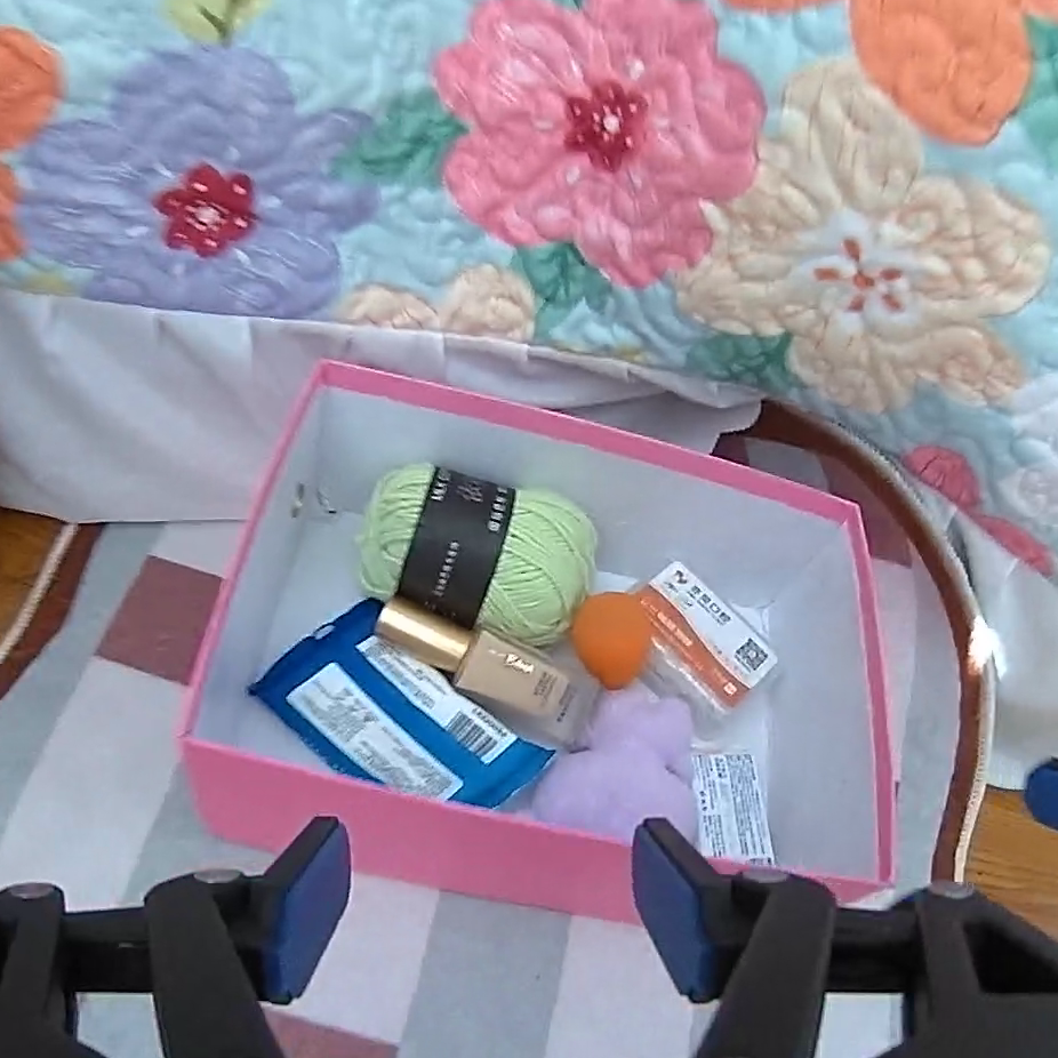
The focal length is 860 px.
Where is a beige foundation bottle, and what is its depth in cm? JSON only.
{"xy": [494, 670], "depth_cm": 40.4}
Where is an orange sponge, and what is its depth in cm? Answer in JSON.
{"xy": [618, 635], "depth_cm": 41.9}
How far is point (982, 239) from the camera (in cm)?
26.8
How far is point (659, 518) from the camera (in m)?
0.444
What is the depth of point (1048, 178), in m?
0.235
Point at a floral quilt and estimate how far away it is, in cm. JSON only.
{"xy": [705, 162], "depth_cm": 31.4}
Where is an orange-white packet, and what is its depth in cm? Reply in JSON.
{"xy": [710, 635], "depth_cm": 44.4}
